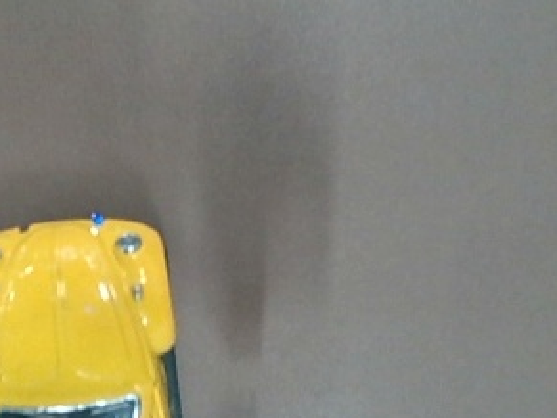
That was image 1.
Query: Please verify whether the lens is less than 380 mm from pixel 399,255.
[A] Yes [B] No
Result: A
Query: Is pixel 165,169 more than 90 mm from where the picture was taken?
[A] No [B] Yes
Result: B
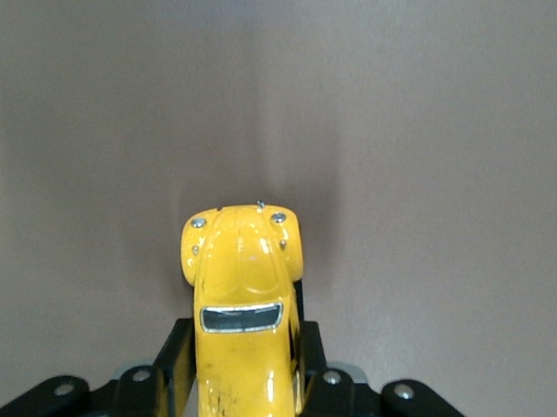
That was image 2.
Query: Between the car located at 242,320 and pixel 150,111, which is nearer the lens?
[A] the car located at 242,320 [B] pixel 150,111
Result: A
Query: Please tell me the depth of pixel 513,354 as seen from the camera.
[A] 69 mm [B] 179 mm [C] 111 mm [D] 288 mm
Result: B
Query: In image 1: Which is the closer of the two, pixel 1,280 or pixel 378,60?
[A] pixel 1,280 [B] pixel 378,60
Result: A
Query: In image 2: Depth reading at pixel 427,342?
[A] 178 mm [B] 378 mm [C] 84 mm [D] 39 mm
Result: A
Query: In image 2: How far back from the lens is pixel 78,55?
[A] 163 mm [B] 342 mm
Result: A
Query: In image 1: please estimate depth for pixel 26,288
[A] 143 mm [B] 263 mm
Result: A
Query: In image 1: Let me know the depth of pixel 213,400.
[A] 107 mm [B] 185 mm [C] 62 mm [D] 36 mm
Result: B
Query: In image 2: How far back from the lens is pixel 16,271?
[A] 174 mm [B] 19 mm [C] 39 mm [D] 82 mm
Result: A
